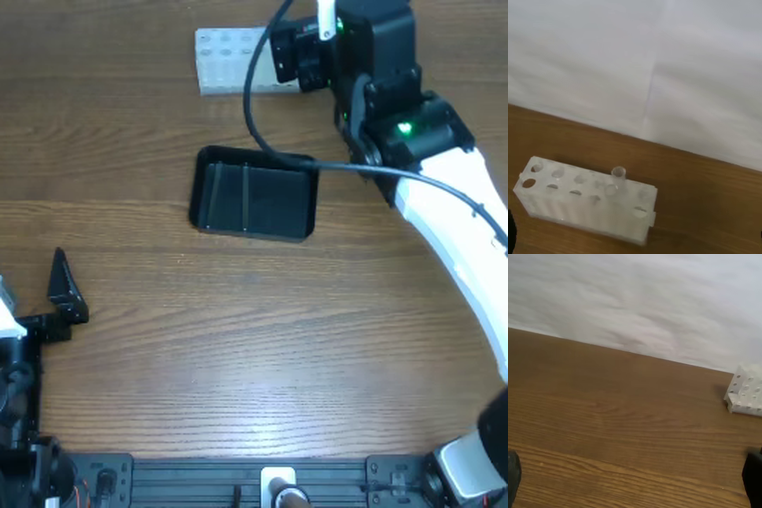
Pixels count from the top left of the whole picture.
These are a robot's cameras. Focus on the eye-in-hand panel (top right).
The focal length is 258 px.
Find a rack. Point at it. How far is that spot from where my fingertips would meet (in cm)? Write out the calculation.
Where the fingertips would meet: at (638, 223), depth ≈ 9.9 cm
Rack: at (565, 200), depth ≈ 32.7 cm
Ahead = object depth - fingertip depth = 32.7 - 9.9 = 22.8 cm
Right of the fingertips ≈ -9.3 cm
Down from the fingertips ≈ 4.1 cm
Distance = √(ahead² + right² + down²) = √(22.8² + (-9.3)² + 4.1²) = 25.0 cm
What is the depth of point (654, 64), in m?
0.370
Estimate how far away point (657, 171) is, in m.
0.464
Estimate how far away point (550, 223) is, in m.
0.391
